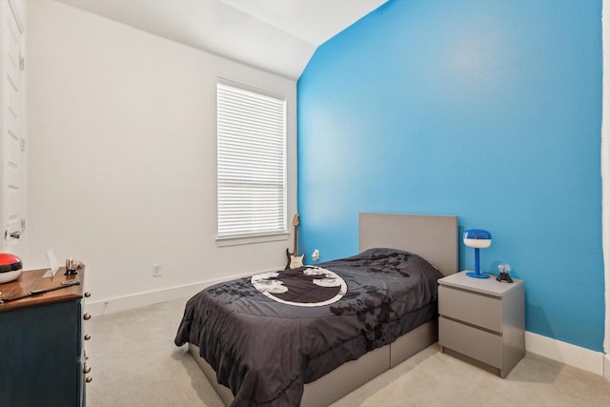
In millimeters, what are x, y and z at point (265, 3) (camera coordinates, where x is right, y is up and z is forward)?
(-424, 2147, 3152)

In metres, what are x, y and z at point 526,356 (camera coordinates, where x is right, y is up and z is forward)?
(1.59, -1.09, 2.10)

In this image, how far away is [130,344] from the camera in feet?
7.53

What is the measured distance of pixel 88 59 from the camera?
9.27ft

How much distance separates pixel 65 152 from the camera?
2.73 meters

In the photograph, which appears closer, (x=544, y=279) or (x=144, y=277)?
(x=544, y=279)

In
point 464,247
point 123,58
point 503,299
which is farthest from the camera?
point 123,58

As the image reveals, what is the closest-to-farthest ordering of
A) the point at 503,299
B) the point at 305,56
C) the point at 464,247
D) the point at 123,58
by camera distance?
the point at 503,299 < the point at 464,247 < the point at 123,58 < the point at 305,56

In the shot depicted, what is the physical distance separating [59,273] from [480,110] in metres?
3.03

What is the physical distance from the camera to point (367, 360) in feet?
5.83

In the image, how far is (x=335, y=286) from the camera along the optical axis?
2.11 metres

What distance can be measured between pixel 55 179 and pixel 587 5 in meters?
4.29

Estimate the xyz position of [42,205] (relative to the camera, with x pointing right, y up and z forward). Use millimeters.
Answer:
(-2343, -17, 2623)

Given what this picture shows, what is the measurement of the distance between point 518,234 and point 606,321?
690 millimetres

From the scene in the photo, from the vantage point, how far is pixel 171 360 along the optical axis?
2.07 meters

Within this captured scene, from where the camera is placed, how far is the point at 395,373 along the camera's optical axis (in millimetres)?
1888

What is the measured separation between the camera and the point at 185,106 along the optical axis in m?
3.41

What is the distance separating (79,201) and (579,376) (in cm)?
413

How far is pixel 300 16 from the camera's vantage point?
3.37 meters

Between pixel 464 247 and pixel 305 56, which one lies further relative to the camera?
pixel 305 56

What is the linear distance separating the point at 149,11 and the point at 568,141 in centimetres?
381

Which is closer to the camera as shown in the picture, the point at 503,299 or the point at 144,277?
the point at 503,299

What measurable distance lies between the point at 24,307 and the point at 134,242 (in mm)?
2194
